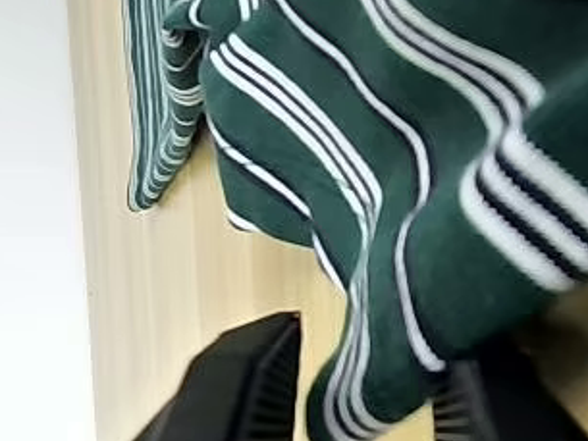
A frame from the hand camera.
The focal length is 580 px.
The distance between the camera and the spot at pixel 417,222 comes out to 76 mm.
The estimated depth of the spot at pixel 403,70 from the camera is 86 mm.
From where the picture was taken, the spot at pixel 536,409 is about 61 mm away.
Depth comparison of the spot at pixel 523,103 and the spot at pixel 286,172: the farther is the spot at pixel 286,172.
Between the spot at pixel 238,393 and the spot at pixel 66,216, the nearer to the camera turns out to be the spot at pixel 238,393.
